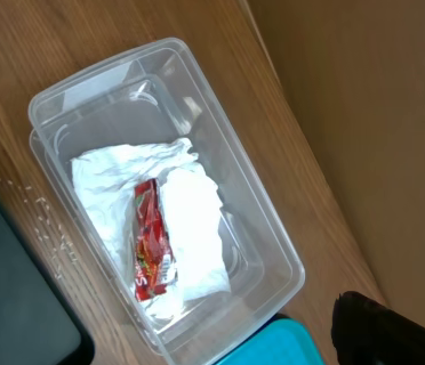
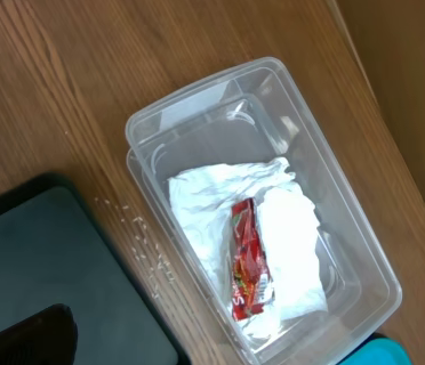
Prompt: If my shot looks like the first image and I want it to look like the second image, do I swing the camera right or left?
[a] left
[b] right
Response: a

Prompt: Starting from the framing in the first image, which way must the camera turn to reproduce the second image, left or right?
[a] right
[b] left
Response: b

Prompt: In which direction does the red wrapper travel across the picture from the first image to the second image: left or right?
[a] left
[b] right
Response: b

